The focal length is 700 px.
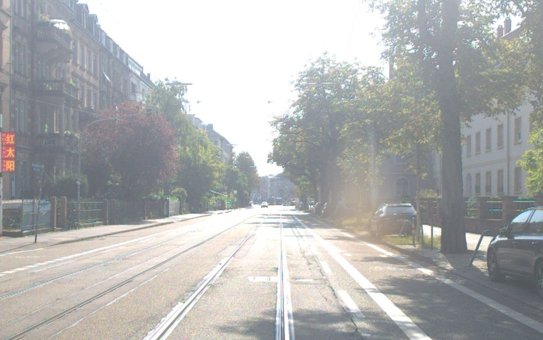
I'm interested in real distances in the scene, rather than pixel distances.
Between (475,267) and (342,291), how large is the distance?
610 cm

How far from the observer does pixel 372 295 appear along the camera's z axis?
1256 centimetres

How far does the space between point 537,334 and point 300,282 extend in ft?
20.9

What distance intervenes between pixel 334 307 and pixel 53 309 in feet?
14.1

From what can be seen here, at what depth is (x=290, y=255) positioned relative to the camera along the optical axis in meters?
22.3

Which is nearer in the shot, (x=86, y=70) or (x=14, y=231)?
(x=14, y=231)

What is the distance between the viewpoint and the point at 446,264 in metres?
18.0

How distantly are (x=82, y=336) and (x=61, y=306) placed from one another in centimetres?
279

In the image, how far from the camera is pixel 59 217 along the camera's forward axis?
117 feet

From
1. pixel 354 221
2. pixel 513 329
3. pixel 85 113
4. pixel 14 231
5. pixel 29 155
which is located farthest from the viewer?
pixel 85 113

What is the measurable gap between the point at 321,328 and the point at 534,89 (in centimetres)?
1184

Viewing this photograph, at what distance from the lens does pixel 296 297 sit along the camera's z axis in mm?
12153

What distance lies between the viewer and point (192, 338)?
27.1 ft

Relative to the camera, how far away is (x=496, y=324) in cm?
960

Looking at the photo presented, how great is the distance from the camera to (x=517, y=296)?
12.4 metres

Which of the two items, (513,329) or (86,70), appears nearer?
(513,329)

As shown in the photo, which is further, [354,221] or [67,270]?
[354,221]

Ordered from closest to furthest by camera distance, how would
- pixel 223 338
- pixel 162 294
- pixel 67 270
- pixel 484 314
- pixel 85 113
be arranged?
pixel 223 338 → pixel 484 314 → pixel 162 294 → pixel 67 270 → pixel 85 113

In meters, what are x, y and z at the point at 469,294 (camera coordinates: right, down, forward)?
(3.66, 2.19, 12.84)

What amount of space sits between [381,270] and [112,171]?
3809 cm

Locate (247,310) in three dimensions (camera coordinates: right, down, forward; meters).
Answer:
(-0.36, 2.01, 10.48)

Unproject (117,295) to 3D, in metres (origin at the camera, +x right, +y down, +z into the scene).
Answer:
(-2.71, 2.10, 12.36)

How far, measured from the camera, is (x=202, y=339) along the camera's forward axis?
8.29 metres
